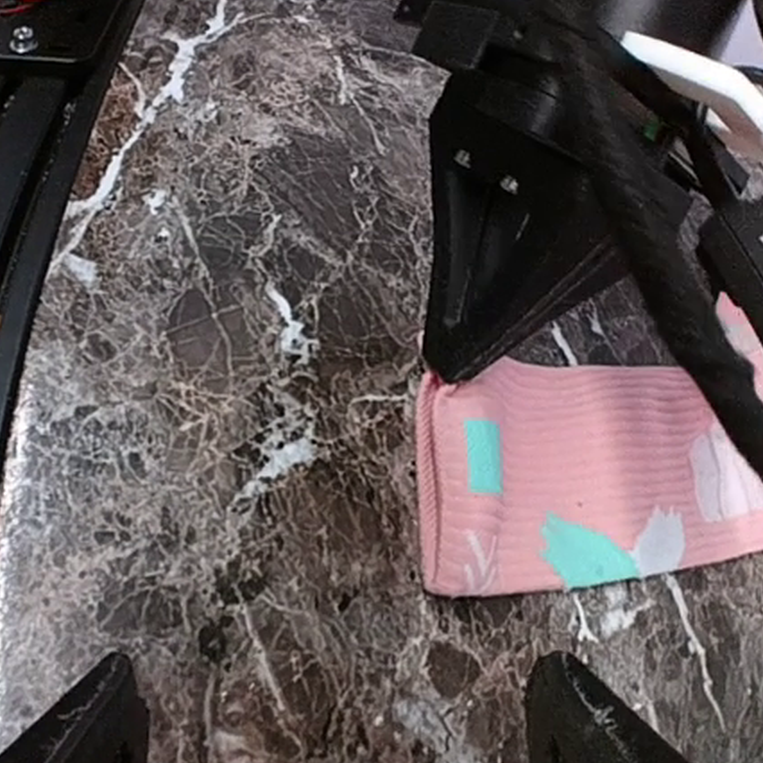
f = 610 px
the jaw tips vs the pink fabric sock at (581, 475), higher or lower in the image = lower
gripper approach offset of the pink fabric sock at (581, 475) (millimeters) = 106
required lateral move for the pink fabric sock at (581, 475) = right
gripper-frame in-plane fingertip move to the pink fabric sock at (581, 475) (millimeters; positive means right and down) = (85, 30)
